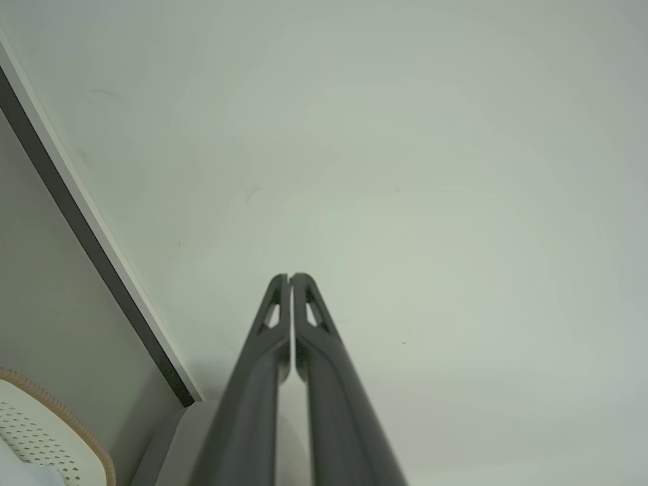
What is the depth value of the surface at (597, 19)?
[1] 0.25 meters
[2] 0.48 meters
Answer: [2] 0.48 meters
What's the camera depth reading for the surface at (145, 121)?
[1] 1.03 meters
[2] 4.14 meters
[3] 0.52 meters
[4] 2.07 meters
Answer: [3] 0.52 meters
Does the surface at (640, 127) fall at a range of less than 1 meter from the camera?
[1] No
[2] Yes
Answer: [2] Yes
